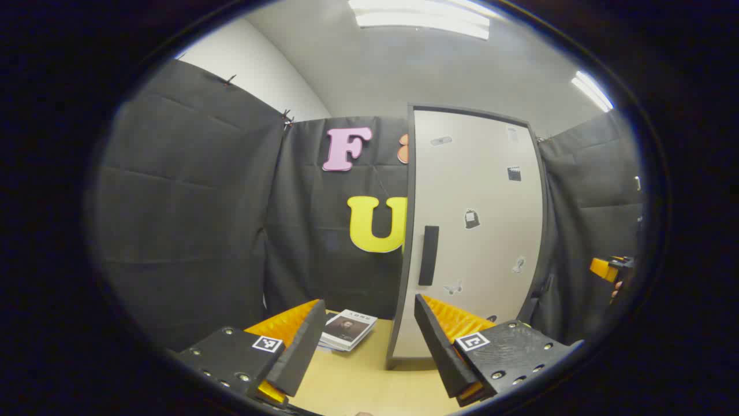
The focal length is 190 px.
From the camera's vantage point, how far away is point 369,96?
2.298m

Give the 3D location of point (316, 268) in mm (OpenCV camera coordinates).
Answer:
(-301, 378, 1003)

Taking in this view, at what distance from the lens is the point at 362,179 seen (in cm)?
107.8

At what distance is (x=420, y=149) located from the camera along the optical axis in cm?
43.7

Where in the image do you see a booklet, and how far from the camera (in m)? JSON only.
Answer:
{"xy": [348, 329], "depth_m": 0.620}

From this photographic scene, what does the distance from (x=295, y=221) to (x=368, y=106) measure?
2.556 meters

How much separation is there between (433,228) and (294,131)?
1319 millimetres

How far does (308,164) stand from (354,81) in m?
1.943

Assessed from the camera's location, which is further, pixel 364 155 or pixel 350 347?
pixel 364 155

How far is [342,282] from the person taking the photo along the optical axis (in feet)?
3.188

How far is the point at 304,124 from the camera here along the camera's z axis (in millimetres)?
1218

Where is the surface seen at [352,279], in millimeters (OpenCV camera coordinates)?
(-87, 435, 965)

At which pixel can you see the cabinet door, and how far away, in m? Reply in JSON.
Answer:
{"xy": [474, 231], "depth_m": 0.391}

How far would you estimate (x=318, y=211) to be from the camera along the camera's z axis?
1.063 meters

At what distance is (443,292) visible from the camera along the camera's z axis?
0.389 meters

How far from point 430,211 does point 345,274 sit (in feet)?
2.426

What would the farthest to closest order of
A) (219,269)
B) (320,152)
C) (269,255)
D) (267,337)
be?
(320,152), (269,255), (219,269), (267,337)

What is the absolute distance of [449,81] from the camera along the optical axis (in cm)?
167.1

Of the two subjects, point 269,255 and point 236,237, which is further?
point 269,255

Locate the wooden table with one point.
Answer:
(358, 381)
